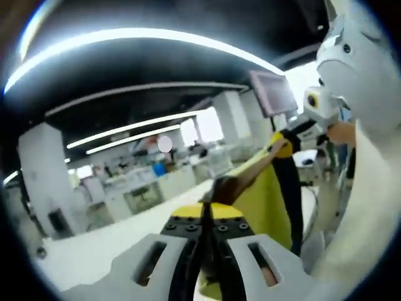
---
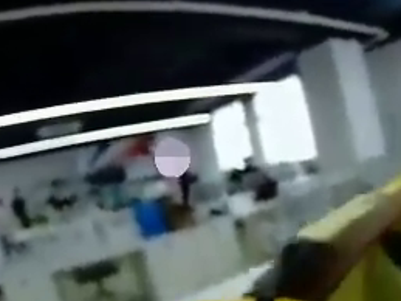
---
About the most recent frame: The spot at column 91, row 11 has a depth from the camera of 2.6 metres.
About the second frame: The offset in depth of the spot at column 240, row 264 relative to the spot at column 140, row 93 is -2.7 metres.
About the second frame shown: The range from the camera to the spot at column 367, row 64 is 4.9 metres.
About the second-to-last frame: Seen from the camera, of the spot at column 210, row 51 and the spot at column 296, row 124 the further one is the spot at column 210, row 51.
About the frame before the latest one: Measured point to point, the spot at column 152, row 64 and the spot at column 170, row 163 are 2.1 metres apart.
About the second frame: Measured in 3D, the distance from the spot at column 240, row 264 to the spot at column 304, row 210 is 0.7 metres.
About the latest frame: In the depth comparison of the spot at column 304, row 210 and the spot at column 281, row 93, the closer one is the spot at column 304, row 210.
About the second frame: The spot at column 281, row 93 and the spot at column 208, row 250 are 4.1 metres apart.
